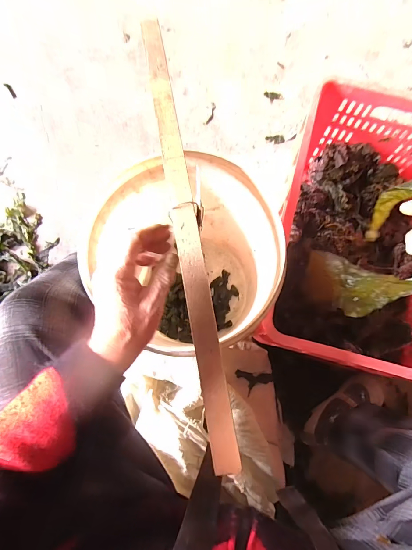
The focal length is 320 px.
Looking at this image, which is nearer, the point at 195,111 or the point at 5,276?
the point at 5,276

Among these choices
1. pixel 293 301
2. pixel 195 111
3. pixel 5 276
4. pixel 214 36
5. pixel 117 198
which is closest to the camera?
pixel 117 198

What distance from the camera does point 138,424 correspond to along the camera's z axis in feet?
1.963

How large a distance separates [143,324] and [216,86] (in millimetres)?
902

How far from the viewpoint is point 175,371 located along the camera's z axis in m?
0.626

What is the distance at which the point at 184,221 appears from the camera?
399mm

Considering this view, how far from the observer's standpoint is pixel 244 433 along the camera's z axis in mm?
527

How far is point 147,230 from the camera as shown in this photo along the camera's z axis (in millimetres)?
297

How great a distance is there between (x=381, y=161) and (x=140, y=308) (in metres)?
0.715

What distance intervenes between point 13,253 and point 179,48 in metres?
0.777

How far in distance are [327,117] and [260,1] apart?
0.632 metres

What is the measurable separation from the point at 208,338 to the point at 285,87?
0.884 m

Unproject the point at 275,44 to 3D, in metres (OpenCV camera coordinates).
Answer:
(0.213, -0.711, 0.984)

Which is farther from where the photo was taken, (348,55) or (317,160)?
(348,55)

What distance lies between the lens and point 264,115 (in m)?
0.923

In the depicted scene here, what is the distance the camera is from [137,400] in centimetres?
61.8

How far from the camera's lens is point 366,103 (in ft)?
2.064

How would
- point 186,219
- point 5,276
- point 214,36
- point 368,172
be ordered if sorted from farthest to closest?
point 214,36, point 5,276, point 368,172, point 186,219

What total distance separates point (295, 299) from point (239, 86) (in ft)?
2.273

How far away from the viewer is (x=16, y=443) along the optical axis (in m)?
0.254

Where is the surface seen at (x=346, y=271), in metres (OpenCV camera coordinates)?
(0.204, -0.005, 0.463)

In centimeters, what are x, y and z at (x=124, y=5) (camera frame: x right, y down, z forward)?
(-25.0, -83.1, 98.1)

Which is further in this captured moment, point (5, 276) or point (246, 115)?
point (246, 115)
